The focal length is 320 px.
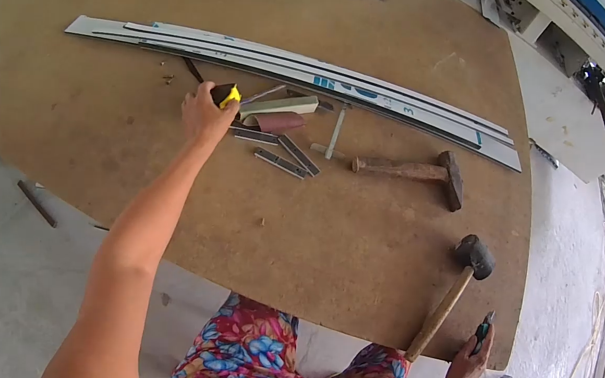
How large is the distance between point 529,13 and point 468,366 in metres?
1.254

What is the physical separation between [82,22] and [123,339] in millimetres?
702

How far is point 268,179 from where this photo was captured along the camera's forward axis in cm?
55.0

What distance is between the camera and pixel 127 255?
0.315 metres

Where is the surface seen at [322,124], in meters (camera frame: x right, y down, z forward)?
(0.039, -0.120, 0.601)

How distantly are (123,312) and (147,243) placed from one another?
11.5 centimetres

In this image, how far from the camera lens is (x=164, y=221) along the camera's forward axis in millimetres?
377

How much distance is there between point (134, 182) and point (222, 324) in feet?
0.924

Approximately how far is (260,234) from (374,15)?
665 mm

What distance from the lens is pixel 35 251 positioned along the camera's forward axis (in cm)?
83.2

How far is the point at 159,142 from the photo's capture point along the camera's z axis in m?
0.527

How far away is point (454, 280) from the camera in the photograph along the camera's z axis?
21.97 inches

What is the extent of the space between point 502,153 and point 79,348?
0.854 metres

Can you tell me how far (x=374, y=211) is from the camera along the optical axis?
0.575m

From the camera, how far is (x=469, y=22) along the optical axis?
2.961 ft

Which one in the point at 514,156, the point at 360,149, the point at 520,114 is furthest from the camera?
the point at 520,114

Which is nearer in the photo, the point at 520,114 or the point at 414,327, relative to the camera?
the point at 414,327

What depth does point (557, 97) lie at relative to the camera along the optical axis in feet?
3.654

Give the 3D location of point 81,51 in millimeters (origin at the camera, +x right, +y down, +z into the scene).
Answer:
(-465, -291, 523)

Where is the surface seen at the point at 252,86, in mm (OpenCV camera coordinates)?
(-93, -195, 587)

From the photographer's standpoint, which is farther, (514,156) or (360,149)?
(514,156)

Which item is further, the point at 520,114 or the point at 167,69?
the point at 520,114

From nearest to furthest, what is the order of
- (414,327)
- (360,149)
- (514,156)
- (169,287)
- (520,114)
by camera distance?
(414,327), (360,149), (514,156), (520,114), (169,287)
